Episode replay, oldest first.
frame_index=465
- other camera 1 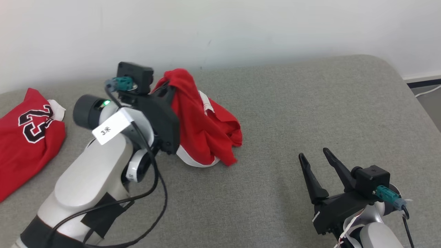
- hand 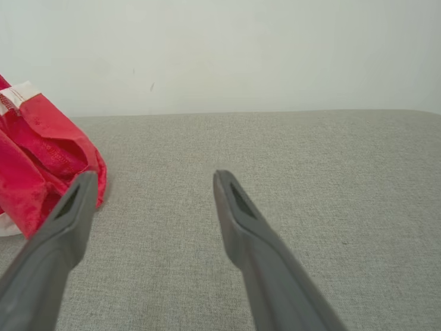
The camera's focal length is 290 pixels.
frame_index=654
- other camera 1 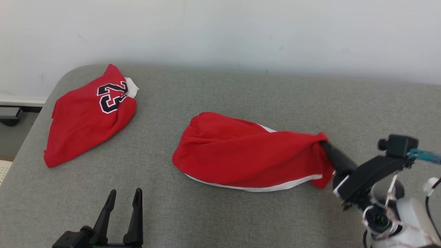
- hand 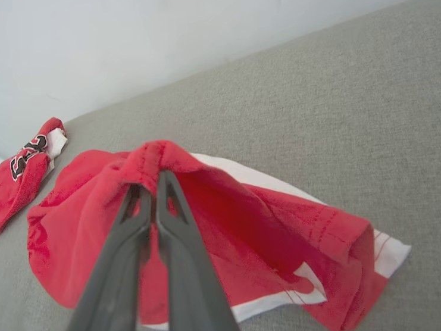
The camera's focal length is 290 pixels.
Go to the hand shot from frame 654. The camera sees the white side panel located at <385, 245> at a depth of 191 mm.
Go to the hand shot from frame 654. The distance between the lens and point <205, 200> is 134 mm.
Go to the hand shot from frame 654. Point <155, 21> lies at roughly 484 mm from the camera.
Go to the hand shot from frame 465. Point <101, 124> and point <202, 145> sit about 171 mm from each other.
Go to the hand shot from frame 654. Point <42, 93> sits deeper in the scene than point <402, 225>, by 469 mm.
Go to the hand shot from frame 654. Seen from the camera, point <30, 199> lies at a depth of 419 mm.
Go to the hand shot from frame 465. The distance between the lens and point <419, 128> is 428 mm.
